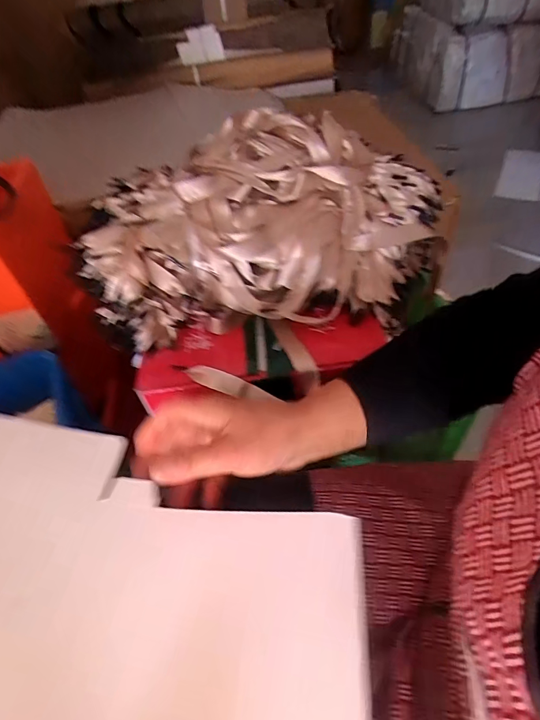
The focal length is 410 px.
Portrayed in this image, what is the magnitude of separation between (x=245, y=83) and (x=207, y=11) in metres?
0.181

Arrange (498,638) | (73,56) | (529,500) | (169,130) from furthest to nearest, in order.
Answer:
(73,56)
(169,130)
(529,500)
(498,638)

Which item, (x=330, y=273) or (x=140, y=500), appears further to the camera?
(x=330, y=273)

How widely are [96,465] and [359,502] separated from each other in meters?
0.220

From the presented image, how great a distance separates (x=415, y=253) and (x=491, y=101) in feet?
6.024

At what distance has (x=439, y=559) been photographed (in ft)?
1.108

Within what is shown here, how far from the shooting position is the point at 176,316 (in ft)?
1.459

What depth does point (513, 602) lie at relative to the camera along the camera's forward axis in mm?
148

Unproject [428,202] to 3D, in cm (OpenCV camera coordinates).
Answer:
(19.0, -18.8, 49.2)

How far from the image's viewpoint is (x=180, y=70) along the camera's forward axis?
3.588 ft

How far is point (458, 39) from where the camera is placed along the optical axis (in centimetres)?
147.0

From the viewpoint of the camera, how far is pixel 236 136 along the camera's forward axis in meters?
0.527

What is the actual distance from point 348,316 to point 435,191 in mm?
197

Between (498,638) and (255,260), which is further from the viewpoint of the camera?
(255,260)

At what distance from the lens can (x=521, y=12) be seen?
170.1 cm

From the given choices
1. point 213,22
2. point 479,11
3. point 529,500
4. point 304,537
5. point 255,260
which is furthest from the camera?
point 479,11

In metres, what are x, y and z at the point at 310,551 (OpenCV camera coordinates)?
(0.027, 0.129, 0.276)

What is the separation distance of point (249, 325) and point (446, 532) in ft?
0.930

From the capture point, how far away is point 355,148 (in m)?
0.479

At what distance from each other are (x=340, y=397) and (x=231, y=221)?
0.251 metres

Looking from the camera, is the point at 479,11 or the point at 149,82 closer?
the point at 149,82

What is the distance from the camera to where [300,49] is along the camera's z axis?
1053 mm

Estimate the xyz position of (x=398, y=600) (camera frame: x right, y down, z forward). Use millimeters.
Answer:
(103, 193, 329)
